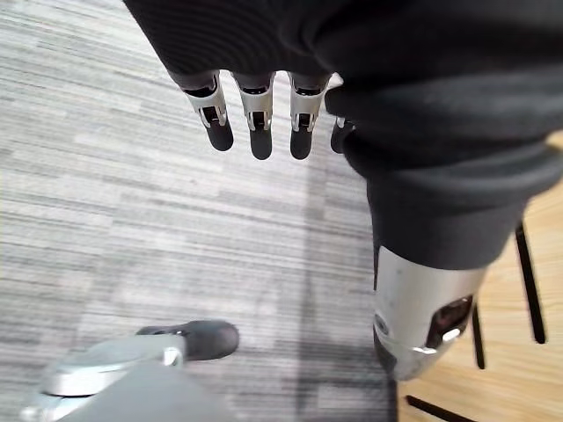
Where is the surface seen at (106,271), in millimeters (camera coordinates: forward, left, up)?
(512, 349, -100)

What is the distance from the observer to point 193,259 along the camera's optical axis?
0.560 meters

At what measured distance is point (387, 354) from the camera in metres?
0.109

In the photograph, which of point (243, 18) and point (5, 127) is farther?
point (5, 127)

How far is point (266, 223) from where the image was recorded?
0.627 metres

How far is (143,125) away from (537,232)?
0.744 meters

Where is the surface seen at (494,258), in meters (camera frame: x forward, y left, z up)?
(0.071, -0.055, -0.011)

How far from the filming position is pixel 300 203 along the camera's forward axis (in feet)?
2.188

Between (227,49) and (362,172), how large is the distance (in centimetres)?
5.4

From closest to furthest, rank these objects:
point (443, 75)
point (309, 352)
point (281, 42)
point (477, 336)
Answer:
point (443, 75) < point (281, 42) < point (477, 336) < point (309, 352)

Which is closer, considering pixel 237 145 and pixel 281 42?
pixel 281 42

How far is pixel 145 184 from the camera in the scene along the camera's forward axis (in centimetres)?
57.2

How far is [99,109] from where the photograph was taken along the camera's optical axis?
0.587m

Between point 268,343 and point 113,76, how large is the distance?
2.275 feet

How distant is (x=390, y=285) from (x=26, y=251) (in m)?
0.652

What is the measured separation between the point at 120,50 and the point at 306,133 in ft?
2.319

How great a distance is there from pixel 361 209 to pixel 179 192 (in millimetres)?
459

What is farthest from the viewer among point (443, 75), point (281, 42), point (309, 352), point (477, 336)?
point (309, 352)

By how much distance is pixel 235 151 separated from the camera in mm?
650

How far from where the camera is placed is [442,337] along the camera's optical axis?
9.0cm

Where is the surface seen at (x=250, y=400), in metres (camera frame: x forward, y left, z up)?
(0.529, 0.077, -0.361)

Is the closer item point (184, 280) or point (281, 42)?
point (281, 42)

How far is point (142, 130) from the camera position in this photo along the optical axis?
0.599m
